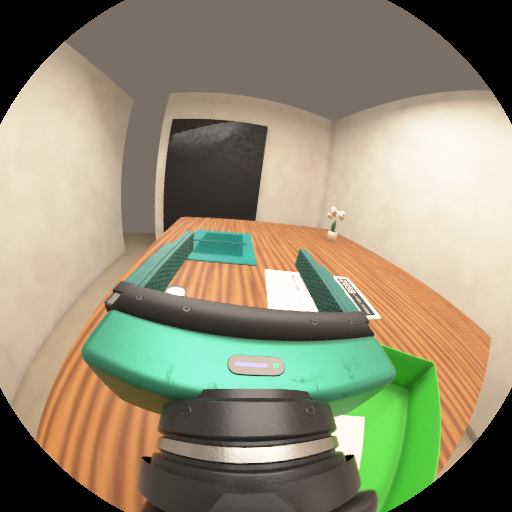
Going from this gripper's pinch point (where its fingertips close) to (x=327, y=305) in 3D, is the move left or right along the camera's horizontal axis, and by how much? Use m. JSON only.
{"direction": "right", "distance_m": 0.068}

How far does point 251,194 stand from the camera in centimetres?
236.7

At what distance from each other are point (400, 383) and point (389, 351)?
0.12m

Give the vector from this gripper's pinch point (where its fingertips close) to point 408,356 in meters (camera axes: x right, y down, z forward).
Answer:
(0.311, 0.206, -0.003)

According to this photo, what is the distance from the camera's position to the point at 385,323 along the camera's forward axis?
437 millimetres

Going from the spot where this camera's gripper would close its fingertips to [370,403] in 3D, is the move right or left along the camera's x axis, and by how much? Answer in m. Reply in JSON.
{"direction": "right", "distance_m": 0.237}

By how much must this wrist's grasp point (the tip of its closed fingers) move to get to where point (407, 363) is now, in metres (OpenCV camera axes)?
(0.318, 0.226, -0.002)

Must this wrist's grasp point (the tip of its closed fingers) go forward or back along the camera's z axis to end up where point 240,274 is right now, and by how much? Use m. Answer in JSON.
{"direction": "forward", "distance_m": 0.451}

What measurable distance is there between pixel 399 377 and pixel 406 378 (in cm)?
2.0

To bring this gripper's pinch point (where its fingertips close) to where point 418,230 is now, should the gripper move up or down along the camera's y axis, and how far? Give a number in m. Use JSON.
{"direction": "up", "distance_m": 0.224}

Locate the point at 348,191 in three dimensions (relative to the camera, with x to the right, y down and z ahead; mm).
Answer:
(1275, -889, 2045)

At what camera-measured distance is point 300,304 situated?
51.6 centimetres

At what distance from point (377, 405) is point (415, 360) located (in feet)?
0.38

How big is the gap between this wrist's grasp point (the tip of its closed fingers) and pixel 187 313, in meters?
0.15

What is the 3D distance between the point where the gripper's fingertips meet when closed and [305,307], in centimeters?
37.7

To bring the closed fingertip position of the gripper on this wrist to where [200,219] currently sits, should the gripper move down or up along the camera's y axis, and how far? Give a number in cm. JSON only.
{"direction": "up", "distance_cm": 32.7}

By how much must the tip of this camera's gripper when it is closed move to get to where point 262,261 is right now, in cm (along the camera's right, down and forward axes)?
(4.2, 3.4, 59.3)

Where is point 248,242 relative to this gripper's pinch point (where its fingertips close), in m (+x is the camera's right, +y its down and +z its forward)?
(-0.032, -0.071, 0.806)

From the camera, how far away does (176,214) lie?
2253 mm

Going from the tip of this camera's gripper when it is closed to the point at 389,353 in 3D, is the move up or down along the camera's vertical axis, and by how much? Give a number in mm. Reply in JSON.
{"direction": "down", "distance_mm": 200}
